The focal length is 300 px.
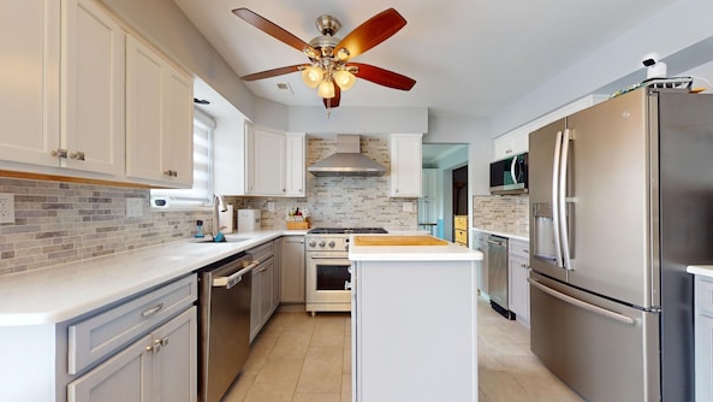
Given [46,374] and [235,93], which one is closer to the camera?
[46,374]

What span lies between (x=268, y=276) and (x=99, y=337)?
1.94 metres

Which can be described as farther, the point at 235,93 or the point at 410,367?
the point at 235,93

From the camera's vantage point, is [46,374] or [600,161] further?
[600,161]

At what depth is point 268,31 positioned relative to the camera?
163 cm

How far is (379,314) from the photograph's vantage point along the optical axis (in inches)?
55.2

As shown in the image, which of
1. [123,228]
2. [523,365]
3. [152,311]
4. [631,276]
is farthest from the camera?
[523,365]

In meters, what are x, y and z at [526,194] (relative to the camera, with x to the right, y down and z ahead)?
(2.04, -0.08, 3.54)

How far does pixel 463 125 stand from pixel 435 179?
3.38 m

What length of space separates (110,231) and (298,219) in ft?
7.13

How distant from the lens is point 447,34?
2.11 m

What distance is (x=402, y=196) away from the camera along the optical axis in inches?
149

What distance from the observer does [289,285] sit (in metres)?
3.28

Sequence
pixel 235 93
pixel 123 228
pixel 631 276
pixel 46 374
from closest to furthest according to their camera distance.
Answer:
pixel 46 374 < pixel 631 276 < pixel 123 228 < pixel 235 93

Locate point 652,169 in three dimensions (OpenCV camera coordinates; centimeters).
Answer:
(142, -15, 141)

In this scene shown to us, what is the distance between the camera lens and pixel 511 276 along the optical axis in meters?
3.01

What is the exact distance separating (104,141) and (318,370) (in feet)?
6.20

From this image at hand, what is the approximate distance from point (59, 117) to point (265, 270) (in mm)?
1902

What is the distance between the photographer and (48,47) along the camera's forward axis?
110 cm

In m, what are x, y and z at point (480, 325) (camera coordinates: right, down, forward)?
(1.24, 1.25, 2.95)

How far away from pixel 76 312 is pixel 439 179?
7.09 m

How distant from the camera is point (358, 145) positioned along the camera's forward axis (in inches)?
147

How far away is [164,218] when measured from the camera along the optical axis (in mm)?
2219
